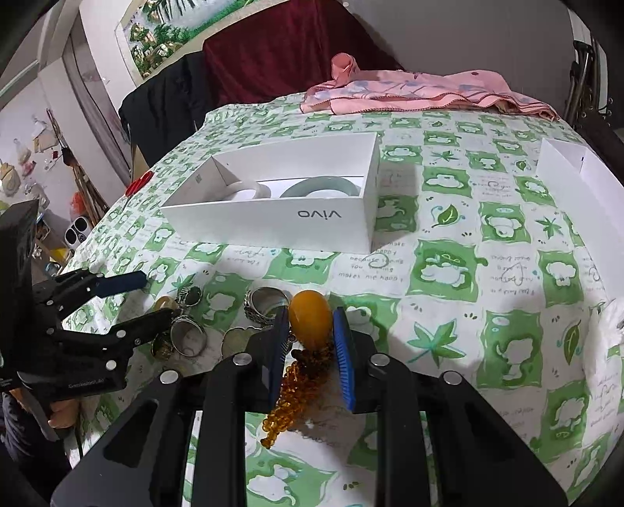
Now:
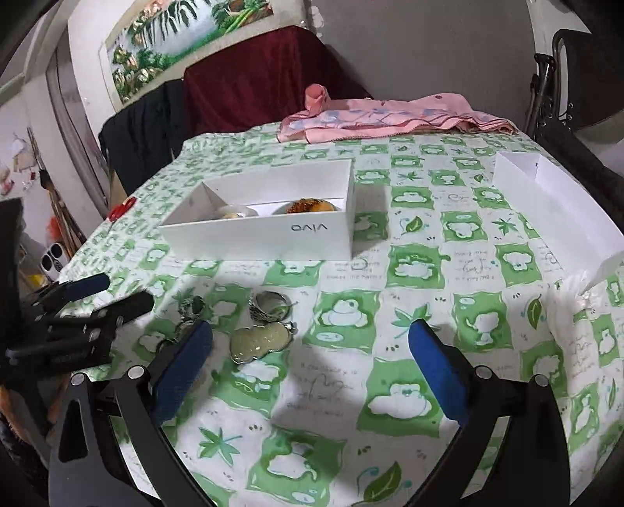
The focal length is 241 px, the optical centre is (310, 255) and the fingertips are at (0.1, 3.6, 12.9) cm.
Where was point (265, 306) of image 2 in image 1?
[262, 305]
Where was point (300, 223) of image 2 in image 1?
[308, 208]
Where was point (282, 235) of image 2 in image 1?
[288, 221]
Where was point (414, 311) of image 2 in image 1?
[437, 329]
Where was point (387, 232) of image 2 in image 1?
[415, 221]
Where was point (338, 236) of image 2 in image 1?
[354, 225]
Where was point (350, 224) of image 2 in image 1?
[370, 210]
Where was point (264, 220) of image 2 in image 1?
[269, 203]
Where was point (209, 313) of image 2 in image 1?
[206, 306]
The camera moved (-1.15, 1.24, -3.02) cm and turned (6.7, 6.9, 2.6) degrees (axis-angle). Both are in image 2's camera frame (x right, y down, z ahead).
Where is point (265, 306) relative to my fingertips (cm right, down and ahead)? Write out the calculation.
In image 1: (262, 305)
Lens distortion: small
With the camera's turn undone = (262, 305) rotated by (-6.7, -6.9, -2.6) degrees = (232, 340)
Parallax in y = 340 − 306 = 34 px
Pixels from centre = 340 − 255 = 85 px
Depth = (focal length × move down − pixels from centre × move ahead) ÷ parallax = (241 × 1.24 − 85 × (-3.02)) ÷ 34 = (298.84 − (-256.7)) ÷ 34 = 555.54 ÷ 34 = 16.3 cm
Right of the camera = (x − centre x) × depth ÷ focal length = (265 − 310) × 16.3 ÷ 241 = -3.0 cm
Down from the camera = (y − centre y) × depth ÷ focal length = (306 − 255) × 16.3 ÷ 241 = 3.4 cm
From the fingertips = (right, down, depth) − fingertips = (-3.0, 3.4, 16.3) − (0.1, 3.6, 12.9) = (-3.1, -0.2, 3.4) cm
Between the fingers? no
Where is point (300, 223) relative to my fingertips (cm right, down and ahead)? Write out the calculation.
In image 1: (308, 208)
Lens distortion: small
With the camera's turn undone = (308, 208) rotated by (-6.7, -6.9, -2.6) degrees = (278, 237)
Parallax in x = 278 − 300 = -22 px
Pixels from centre = 278 − 310 = -32 px
Depth = (focal length × move right − pixels from centre × move ahead) ÷ parallax = (241 × (-1.15) − (-32) × (-3.02)) ÷ (-22) = (-277.15 − 96.64) ÷ (-22) = -373.79 ÷ (-22) = 17.0 cm
Right of the camera = (x − centre x) × depth ÷ focal length = (300 − 310) × 17.0 ÷ 241 = -0.7 cm
Down from the camera = (y − centre y) × depth ÷ focal length = (223 − 255) × 17.0 ÷ 241 = -2.3 cm
From the fingertips = (right, down, depth) − fingertips = (-0.7, -2.3, 17.0) − (0.1, 3.6, 12.9) = (-0.8, -5.9, 4.1) cm
Between the fingers? no
